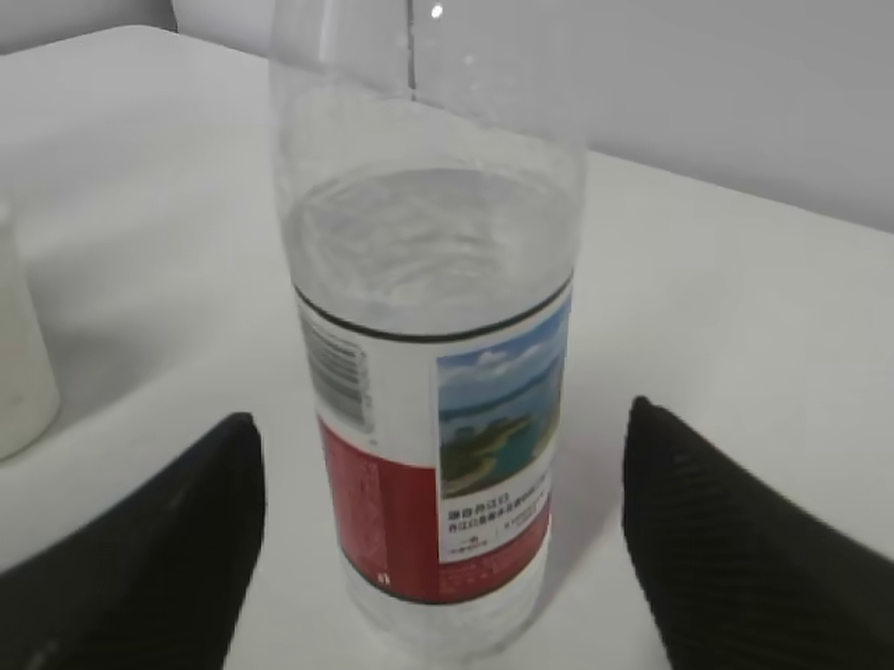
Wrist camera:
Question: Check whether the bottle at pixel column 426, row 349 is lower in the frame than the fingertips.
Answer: No.

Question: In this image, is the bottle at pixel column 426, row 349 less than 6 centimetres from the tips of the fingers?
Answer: Yes.

